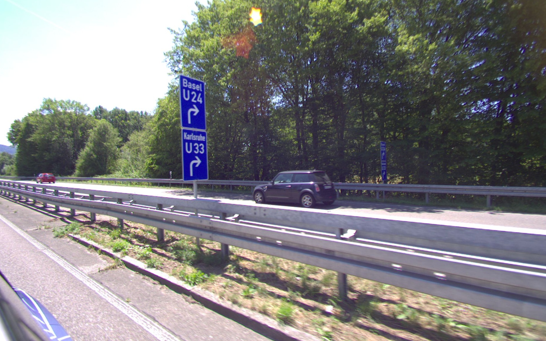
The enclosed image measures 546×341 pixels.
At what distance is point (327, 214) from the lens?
9454 mm

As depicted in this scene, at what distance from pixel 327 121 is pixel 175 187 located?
606 inches

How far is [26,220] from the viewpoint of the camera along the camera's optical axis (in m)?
9.17

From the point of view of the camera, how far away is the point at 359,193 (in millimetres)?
9315

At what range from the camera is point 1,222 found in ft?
29.1

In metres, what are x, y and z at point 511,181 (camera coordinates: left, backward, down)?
(-11.07, -13.52, 0.49)

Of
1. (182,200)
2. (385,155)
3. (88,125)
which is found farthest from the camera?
(88,125)

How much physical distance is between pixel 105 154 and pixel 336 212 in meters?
49.4

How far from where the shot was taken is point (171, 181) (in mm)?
29484

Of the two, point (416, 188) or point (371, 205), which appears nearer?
point (371, 205)

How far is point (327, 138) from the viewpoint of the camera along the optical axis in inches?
739

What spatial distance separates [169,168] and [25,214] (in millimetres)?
17516

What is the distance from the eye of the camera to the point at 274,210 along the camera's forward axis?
10668 mm

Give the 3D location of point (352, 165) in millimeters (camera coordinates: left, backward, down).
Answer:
(-4758, -17270, -304)

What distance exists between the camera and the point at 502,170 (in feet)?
56.9

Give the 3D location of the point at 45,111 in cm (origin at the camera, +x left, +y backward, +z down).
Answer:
(4566, -5722, -1153)

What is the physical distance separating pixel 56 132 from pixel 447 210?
74.1 m

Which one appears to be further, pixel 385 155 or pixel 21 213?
pixel 385 155

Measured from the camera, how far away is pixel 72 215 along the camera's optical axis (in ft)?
31.6

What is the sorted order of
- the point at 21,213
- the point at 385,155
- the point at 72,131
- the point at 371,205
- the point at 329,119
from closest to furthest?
the point at 371,205
the point at 21,213
the point at 385,155
the point at 329,119
the point at 72,131

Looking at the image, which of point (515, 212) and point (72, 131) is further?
point (72, 131)

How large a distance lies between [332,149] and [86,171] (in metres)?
46.3

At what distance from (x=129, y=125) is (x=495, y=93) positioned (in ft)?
271
